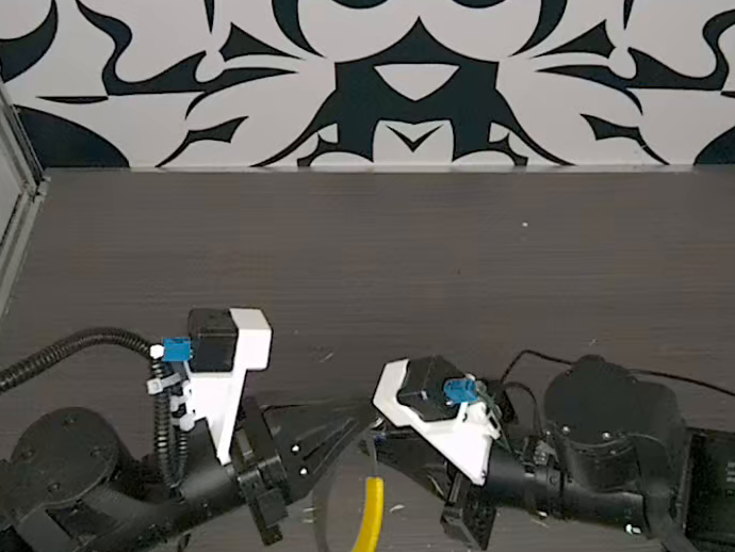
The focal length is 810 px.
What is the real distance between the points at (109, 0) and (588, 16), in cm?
63.3
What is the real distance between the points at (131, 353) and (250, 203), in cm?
76.1
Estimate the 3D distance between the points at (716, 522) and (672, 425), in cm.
6.1
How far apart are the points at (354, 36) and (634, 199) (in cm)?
49.9
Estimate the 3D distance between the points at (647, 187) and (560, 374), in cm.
86.2
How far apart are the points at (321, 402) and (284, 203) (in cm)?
73.4
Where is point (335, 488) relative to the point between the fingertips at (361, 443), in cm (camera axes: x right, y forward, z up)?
-2.0, 1.2, -3.6
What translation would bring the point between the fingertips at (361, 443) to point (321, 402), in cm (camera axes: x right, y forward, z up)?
-2.6, -5.3, 4.0
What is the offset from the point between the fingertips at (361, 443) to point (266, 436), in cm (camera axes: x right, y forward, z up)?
-5.8, -8.4, 2.4
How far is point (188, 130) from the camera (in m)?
1.214
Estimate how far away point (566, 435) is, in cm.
43.5
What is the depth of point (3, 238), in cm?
120.9
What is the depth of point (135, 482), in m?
0.474
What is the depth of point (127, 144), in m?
1.237
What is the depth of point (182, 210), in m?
1.230
